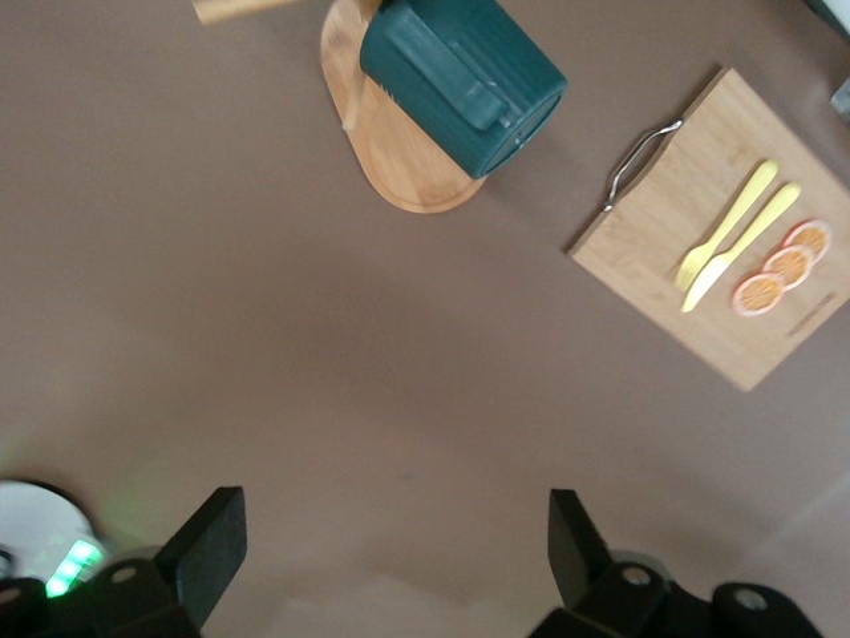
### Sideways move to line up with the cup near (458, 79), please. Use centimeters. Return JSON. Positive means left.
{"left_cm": -2.5}

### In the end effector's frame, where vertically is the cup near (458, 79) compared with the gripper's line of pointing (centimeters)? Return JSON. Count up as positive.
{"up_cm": 17.6}

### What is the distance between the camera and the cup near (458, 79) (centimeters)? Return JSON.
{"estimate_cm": 25.6}

